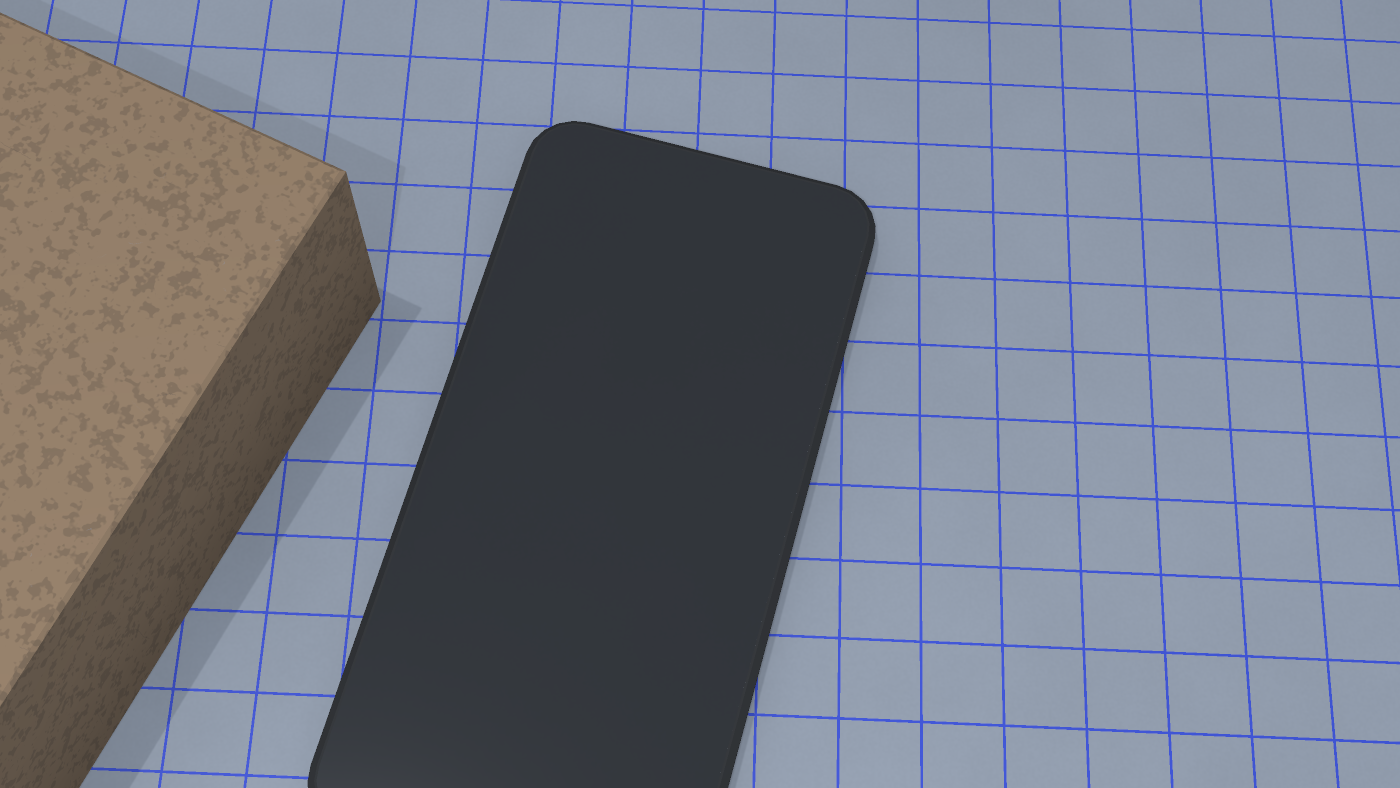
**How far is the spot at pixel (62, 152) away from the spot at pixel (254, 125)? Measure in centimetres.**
7.4 centimetres

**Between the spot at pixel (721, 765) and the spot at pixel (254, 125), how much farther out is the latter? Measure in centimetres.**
6.1 centimetres

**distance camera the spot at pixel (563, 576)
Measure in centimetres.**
40.1 centimetres

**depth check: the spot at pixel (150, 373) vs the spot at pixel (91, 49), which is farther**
The spot at pixel (91, 49)

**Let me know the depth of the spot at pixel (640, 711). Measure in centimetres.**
39.1 centimetres

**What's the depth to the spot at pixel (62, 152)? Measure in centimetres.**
37.9 centimetres

